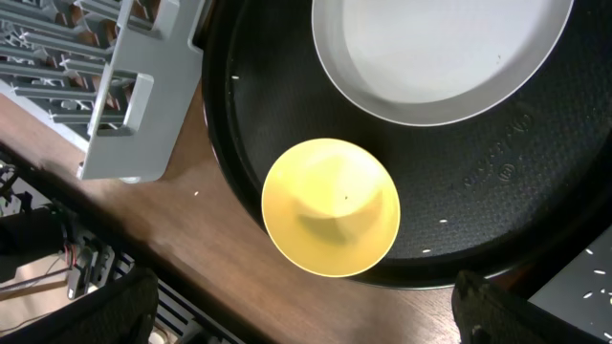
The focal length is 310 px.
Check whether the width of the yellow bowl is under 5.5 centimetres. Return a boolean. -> false
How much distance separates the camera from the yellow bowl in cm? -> 30.7 centimetres
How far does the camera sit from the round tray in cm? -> 26.0 centimetres
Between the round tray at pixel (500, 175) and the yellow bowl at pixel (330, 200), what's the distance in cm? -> 14.9 centimetres
